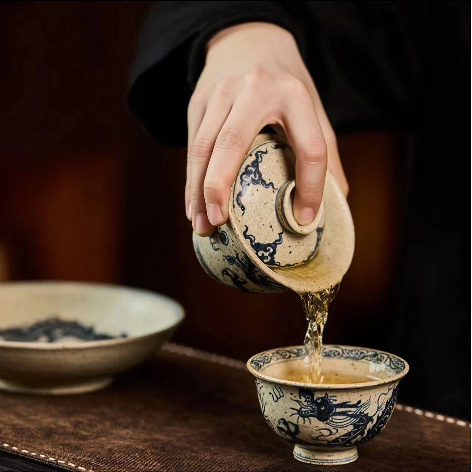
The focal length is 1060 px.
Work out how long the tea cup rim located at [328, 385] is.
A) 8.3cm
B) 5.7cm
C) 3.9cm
A
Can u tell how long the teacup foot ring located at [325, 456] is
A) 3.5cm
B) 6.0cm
A
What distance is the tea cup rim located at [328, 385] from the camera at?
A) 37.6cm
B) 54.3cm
B
